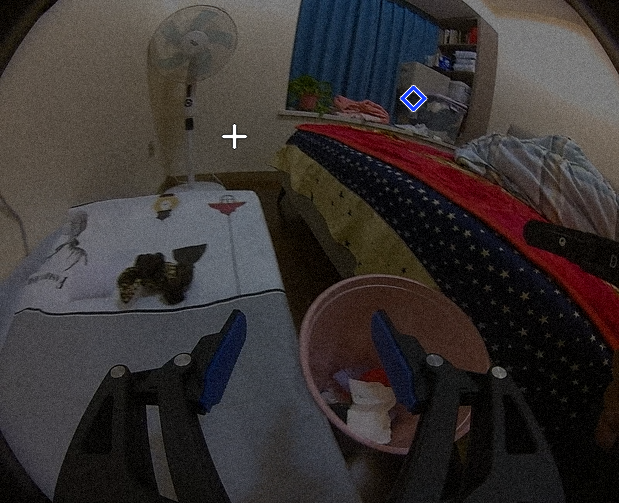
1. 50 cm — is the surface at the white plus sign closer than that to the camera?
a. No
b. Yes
a.
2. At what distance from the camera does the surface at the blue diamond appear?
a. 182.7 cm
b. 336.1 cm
a.
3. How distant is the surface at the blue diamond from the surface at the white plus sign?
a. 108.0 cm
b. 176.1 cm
b.
